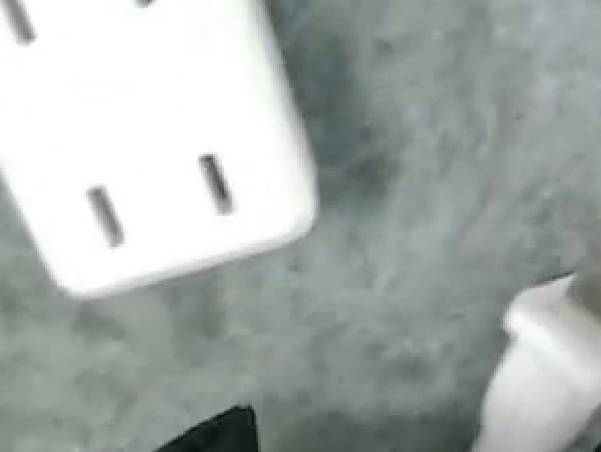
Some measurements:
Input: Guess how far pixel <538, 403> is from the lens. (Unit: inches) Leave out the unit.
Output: 4.7
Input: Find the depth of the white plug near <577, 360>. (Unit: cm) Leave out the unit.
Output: 11.3
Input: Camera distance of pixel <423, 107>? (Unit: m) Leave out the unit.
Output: 0.114
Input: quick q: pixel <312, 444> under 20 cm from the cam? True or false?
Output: true
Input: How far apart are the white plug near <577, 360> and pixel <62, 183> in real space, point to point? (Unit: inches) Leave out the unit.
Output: 2.5
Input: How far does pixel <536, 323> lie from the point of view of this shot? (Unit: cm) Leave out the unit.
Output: 11.5
